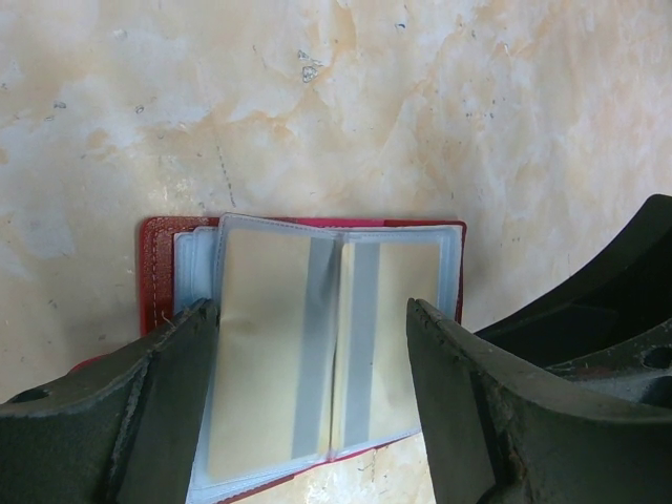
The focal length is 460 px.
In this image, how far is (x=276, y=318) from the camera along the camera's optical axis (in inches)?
6.49

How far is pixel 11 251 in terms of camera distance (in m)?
0.12

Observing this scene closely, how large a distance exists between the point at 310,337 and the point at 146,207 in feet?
0.25

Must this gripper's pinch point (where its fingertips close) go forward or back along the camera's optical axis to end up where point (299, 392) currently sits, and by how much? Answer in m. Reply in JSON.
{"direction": "forward", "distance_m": 0.024}

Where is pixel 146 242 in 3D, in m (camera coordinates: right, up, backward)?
(-0.061, 0.003, -0.141)

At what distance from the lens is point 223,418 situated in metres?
0.15

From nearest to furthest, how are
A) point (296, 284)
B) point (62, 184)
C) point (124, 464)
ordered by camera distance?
point (124, 464), point (62, 184), point (296, 284)

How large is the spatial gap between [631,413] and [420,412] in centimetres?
7.4

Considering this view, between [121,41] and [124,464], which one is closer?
[124,464]

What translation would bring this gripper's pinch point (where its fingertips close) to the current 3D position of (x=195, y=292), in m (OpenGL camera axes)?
(-0.038, 0.006, 0.000)

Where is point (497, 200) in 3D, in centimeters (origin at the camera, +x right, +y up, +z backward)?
(9.1, 2.9, -26.2)

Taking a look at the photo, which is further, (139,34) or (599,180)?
(599,180)

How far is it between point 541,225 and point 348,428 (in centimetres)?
18.7

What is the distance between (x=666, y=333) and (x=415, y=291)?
91 mm

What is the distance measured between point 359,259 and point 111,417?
0.12m

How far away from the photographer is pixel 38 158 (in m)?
0.12

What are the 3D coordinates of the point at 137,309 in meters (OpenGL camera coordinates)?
(-0.064, -0.018, -0.141)

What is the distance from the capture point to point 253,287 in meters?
0.16

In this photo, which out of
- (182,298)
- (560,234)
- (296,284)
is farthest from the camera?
(560,234)

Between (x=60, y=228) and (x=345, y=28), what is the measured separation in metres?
0.13

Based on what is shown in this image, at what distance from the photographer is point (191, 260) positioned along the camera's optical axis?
0.15 m

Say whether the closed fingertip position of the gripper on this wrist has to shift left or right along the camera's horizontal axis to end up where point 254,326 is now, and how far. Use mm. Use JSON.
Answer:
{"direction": "left", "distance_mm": 20}

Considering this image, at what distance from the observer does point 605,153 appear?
34.4cm

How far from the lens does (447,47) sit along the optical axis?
0.739 ft

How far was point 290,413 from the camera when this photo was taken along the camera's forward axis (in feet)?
0.56

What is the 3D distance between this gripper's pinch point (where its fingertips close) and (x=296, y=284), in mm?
22

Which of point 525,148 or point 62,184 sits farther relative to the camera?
point 525,148
